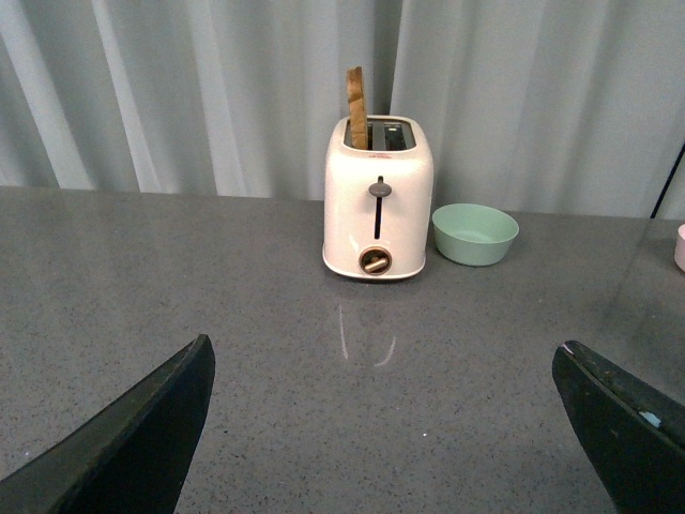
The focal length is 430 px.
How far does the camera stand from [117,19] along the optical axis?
0.62 m

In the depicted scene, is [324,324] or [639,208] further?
[639,208]

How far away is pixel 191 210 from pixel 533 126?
0.58 metres

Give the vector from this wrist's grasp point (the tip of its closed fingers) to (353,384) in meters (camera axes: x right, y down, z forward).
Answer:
(0.002, 0.096, 0.309)

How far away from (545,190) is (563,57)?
217 mm

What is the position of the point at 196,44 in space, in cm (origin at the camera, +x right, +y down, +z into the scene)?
(-21.9, -32.8, 63.7)

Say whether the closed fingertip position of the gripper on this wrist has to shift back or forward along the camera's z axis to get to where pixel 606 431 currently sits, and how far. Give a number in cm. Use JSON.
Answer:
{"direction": "back", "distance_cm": 1.9}

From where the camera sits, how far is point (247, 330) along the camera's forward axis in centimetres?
47.5

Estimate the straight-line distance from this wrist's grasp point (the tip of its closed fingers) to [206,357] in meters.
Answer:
0.04

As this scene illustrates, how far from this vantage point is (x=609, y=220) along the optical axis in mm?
736

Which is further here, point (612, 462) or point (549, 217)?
point (549, 217)

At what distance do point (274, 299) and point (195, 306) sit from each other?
0.09 meters

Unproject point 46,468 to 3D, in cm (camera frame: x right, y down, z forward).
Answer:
(-4.3, 3.0, 6.1)

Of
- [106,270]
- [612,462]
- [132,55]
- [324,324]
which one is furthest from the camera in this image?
[132,55]

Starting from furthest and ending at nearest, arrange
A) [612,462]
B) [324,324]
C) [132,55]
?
[132,55] → [324,324] → [612,462]

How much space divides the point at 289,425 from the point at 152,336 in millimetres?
197

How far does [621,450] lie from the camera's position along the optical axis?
0.08m

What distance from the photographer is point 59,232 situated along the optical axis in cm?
66.4

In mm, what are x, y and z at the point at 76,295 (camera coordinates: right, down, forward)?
(-331, 40, 528)

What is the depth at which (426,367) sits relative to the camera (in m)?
0.43

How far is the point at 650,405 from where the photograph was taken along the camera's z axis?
75mm

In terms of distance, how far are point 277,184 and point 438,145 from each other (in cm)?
29.1

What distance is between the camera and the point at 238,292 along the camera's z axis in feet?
1.75

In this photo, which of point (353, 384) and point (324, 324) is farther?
point (324, 324)

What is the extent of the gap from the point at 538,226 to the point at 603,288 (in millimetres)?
177

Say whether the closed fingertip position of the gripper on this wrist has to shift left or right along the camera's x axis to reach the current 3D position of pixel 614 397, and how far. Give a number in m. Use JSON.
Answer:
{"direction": "right", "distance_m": 0.043}

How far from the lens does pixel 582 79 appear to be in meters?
0.63
